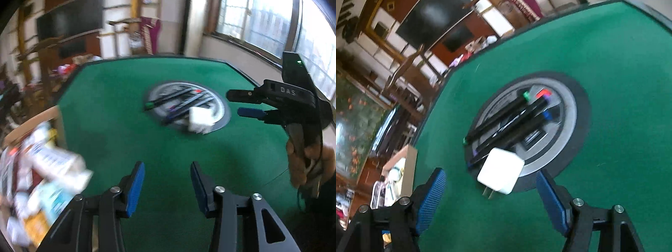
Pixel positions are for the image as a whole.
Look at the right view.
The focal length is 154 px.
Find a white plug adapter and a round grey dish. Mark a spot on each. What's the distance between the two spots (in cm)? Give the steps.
White plug adapter: at (501, 174), depth ≈ 17.3 cm
Round grey dish: at (569, 116), depth ≈ 18.3 cm
Offset in the image plane ≈ 11.4 cm
Depth offset = 18.3 − 17.3 = 1.0 cm
Total distance = √(offset in the image plane² + depth offset²) = √(11.4² + 1.0²) = 11.4 cm
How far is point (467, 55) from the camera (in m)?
2.157
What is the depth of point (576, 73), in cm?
21.4
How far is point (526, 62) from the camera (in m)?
0.324
